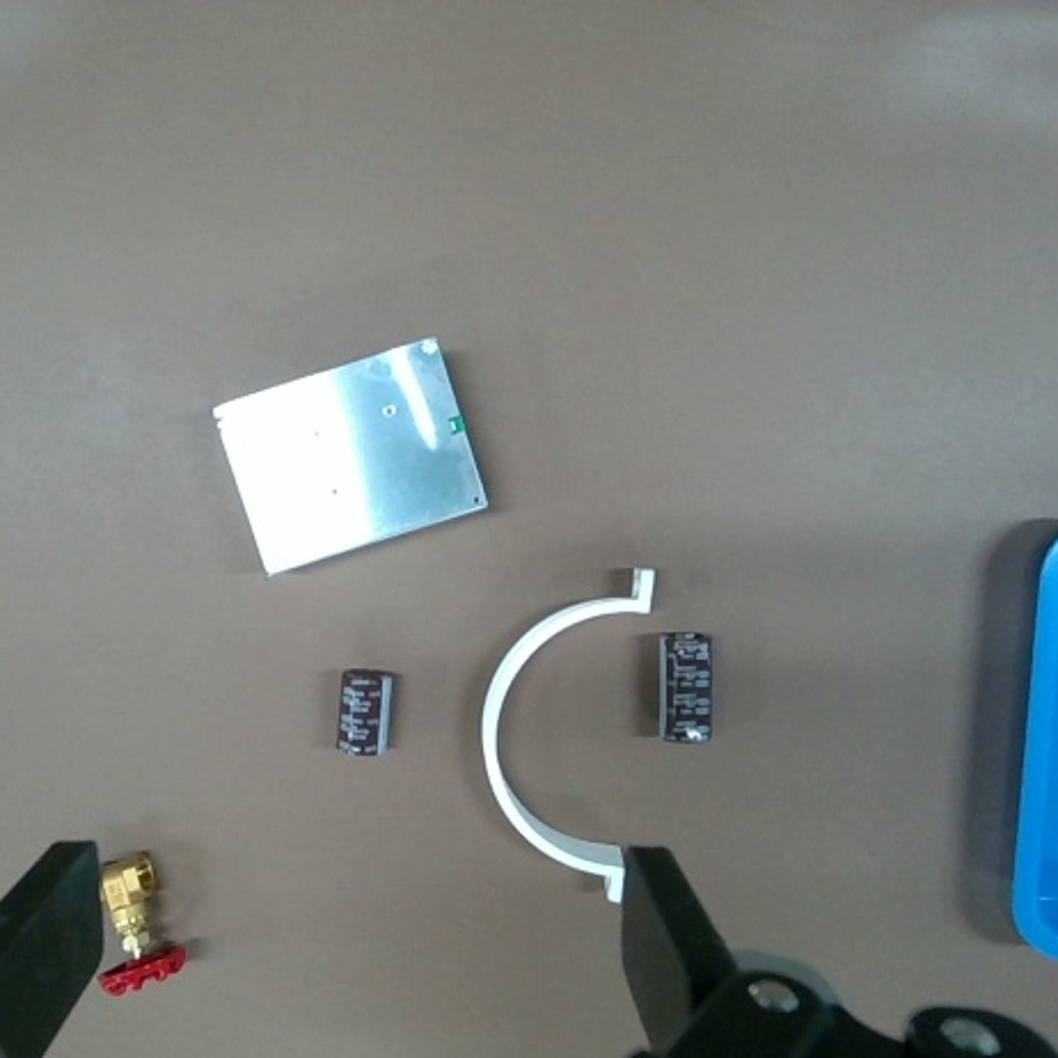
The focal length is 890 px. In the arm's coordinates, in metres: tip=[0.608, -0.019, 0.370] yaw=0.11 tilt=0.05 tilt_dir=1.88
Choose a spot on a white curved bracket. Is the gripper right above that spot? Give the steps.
White curved bracket: pixel (589, 857)
Spot straight below the gripper: (407, 635)
Error right in the picture ≈ 0.107 m
Error up in the picture ≈ -0.134 m
Picture right, in the arm's axes = (cos(yaw), sin(yaw)) = (cos(0.11), sin(0.11)) = (0.994, 0.110)
Picture up, in the arm's axes = (-sin(yaw), cos(yaw)) = (-0.110, 0.994)
Move = error right * picture right + error up * picture up = 0.107 * (0.994, 0.110) + (-0.134) * (-0.110, 0.994) = (0.121, -0.121) m
Target = tip + move = (0.608, -0.019) + (0.121, -0.121) = (0.729, -0.140) m
Length of the move = sqrt(0.121^2 + (-0.121)^2) = 0.171 m
Lined up (within 0.02 m)? 0.171 >= 0.02, so no
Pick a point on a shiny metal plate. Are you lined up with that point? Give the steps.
Shiny metal plate: pixel (351, 456)
Spot straight below the gripper: (407, 635)
Error right in the picture ≈ -0.029 m
Error up in the picture ≈ 0.106 m
Picture right, in the arm's axes = (cos(yaw), sin(yaw)) = (cos(0.11), sin(0.11)) = (0.994, 0.110)
Picture up, in the arm's axes = (-sin(yaw), cos(yaw)) = (-0.110, 0.994)
Move = error right * picture right + error up * picture up = -0.029 * (0.994, 0.110) + 0.106 * (-0.110, 0.994) = (-0.040, 0.102) m
Target = tip + move = (0.608, -0.019) + (-0.040, 0.102) = (0.568, 0.083) m
Length of the move = sqrt((-0.040)^2 + 0.102^2) = 0.110 m
Lined up (within 0.02 m)? 0.110 >= 0.02, so no
